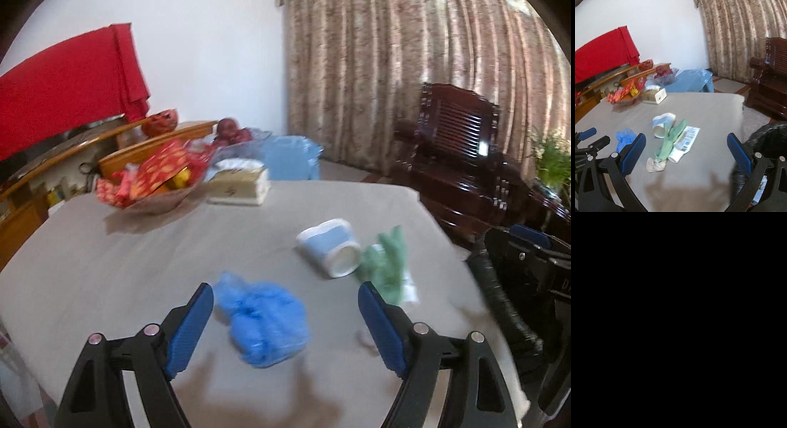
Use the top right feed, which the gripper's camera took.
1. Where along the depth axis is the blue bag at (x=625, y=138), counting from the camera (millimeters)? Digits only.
269
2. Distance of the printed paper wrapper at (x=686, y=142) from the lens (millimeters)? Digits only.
265
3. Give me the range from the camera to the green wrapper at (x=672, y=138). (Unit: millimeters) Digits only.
252
